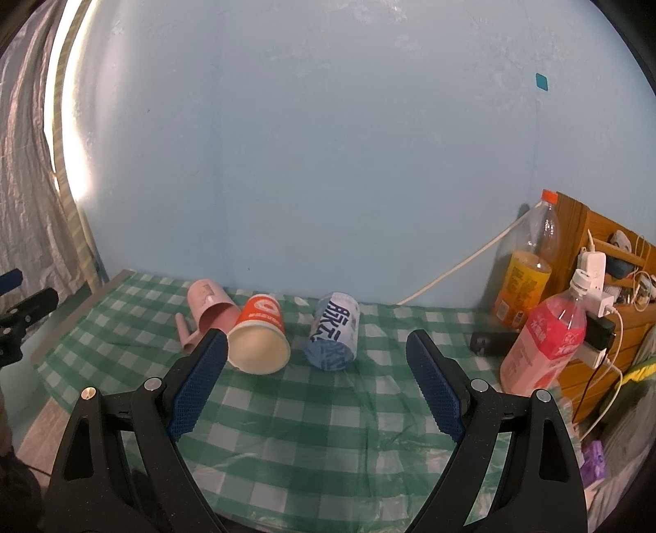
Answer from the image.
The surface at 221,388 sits 29.6 cm from the camera.
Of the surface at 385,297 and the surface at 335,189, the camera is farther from the surface at 385,297.
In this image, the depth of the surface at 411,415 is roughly 26.3 cm.
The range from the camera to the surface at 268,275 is 48.8 cm.
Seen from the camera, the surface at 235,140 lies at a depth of 37.3 cm.
